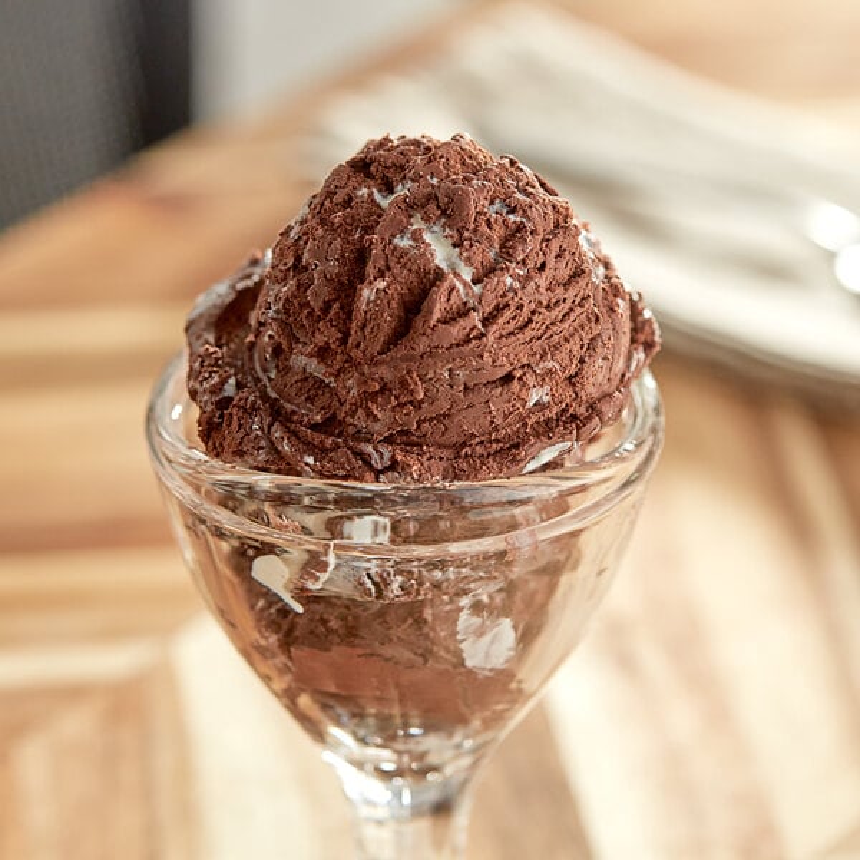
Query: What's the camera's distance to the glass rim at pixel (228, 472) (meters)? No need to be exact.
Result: 0.35 meters
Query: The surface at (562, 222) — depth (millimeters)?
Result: 361 millimeters
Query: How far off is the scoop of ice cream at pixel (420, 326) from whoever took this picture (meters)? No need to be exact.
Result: 0.35 meters
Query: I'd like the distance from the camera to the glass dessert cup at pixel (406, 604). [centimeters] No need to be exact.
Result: 35 centimeters
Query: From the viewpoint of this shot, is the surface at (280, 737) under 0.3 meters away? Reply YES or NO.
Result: NO
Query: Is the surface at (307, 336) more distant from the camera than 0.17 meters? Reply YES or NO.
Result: YES
